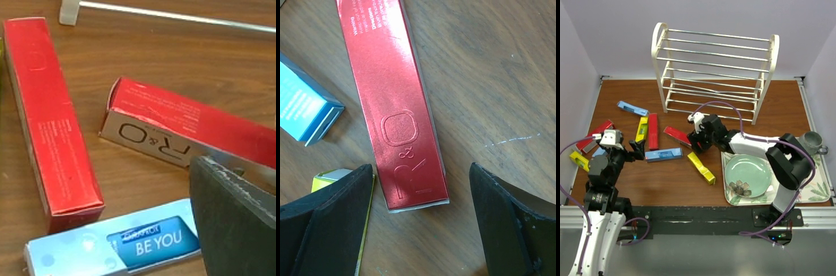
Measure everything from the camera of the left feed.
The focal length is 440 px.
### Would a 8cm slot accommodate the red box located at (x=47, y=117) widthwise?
yes

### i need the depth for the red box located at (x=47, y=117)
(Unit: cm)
Around 35.1cm.

